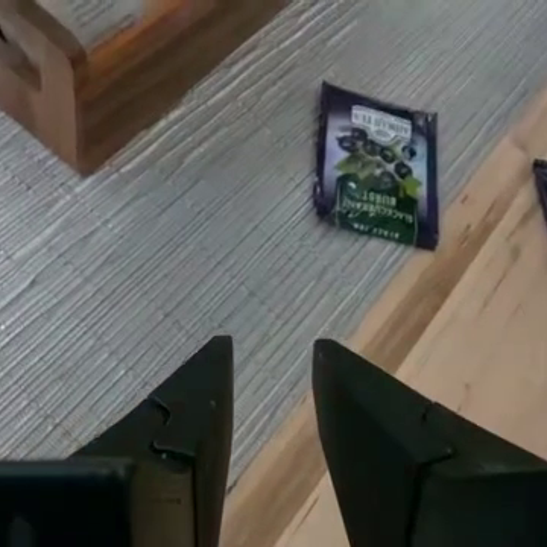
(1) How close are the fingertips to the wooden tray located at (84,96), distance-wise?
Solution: My estimate: 10.9 cm.
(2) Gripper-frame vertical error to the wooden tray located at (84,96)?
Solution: Move the gripper 5.7 cm up.
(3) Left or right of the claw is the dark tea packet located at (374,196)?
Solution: Right, as far as I can tell.
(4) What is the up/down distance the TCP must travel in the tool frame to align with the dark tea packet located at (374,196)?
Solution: You need 1.3 cm up.
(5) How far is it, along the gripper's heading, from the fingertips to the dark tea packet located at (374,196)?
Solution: I'd say 13.3 cm.
